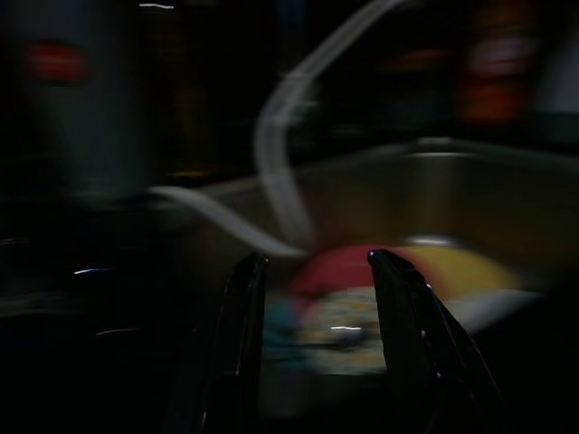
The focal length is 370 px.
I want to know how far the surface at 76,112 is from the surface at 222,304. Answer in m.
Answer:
~0.41 m.
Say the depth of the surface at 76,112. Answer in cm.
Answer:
~40 cm.
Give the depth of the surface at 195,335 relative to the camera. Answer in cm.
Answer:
~7 cm.
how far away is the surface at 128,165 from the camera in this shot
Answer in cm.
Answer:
~44 cm.
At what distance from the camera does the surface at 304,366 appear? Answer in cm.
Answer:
~45 cm.
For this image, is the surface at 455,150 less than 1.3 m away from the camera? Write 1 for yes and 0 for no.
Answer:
1
